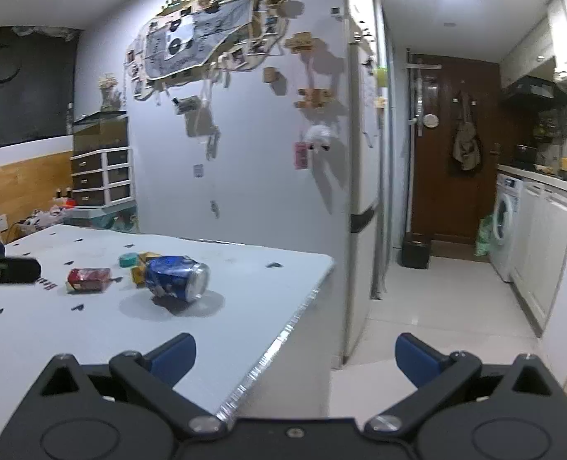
20cm: is pixel (55, 313) farther than that from the camera?
A. No
B. Yes
B.
Tell me how far it is between pixel (504, 140) and pixel (392, 364).
A. 251.8cm
B. 1012.7cm
C. 505.0cm
A.
Say whether pixel (504, 140) is located less than 400cm from the camera that shot this.
A. No
B. Yes
B.
pixel (249, 400) vs pixel (207, 35), which is further away
A. pixel (207, 35)
B. pixel (249, 400)
A.
How far away from the viewer does pixel (392, 364) sit?
A. 128.8cm
B. 207.7cm
A.
I need to know which of pixel (474, 240) and pixel (212, 27) is farther from the camera.
A. pixel (212, 27)
B. pixel (474, 240)
B.
